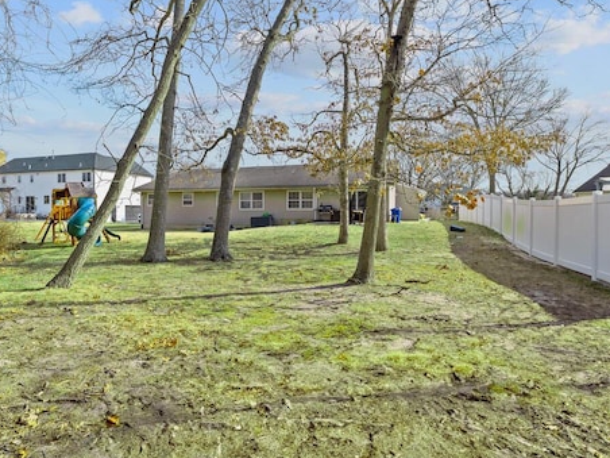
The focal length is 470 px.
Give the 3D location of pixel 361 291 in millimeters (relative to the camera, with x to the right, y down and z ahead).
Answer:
(809, 915, 7139)

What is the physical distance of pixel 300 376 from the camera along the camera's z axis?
3.49 metres

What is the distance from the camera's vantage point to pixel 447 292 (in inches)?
281

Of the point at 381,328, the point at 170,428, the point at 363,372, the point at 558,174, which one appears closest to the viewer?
the point at 170,428

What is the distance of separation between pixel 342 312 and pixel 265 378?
2.38m

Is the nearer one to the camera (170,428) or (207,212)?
(170,428)

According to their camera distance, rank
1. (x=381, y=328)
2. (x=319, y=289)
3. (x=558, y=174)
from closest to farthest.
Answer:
(x=381, y=328), (x=319, y=289), (x=558, y=174)

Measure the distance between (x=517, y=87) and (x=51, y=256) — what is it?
2650cm

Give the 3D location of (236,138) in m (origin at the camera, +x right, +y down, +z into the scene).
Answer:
(-1.58, -2.08, 10.65)

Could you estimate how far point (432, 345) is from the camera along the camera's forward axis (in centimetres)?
439

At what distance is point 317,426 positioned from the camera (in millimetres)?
2748

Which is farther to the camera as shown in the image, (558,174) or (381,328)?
(558,174)

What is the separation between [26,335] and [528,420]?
4248mm

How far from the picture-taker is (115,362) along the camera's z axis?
146 inches

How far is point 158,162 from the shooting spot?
996 centimetres

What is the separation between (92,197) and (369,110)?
394 inches

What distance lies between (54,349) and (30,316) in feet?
4.50

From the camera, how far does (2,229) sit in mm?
13128

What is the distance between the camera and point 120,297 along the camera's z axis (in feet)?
21.0

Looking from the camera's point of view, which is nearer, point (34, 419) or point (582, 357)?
point (34, 419)

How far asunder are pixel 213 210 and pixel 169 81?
2097 centimetres

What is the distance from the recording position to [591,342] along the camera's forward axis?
4.63 m

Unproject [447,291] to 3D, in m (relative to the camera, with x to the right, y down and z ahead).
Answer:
(2.08, 0.91, 7.26)
